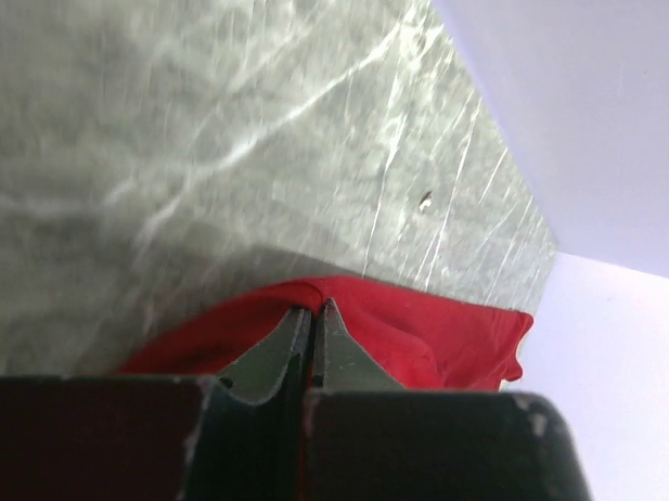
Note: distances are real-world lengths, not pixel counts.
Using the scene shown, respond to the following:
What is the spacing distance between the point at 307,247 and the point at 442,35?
14.9 cm

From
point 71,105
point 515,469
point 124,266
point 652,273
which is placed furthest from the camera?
point 652,273

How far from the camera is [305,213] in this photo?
0.193 metres

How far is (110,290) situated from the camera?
0.131 meters

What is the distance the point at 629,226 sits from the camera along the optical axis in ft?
1.691

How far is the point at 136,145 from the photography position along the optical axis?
12.5cm

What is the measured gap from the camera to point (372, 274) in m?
0.256

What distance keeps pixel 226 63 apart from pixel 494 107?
251 millimetres

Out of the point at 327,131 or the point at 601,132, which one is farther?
the point at 601,132

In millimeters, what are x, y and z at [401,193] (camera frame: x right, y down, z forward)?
(41, -34, 257)

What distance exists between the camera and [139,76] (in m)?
0.120

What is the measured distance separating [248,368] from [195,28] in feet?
0.344

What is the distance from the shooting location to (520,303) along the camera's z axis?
63.3 centimetres

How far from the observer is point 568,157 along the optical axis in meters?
0.379

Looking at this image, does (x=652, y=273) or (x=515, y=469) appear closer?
(x=515, y=469)

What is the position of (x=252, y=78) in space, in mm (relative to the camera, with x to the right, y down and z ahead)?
(-29, -61, 150)

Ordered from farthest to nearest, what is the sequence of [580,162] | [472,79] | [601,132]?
1. [580,162]
2. [601,132]
3. [472,79]

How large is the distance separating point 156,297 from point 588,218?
555mm

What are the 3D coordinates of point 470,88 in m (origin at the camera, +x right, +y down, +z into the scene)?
(0.093, -0.111, 0.290)

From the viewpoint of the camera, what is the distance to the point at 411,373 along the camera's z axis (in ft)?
0.969

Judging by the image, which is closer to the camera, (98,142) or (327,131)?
(98,142)

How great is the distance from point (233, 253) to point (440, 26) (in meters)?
0.177

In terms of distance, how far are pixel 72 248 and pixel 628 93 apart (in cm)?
30.6
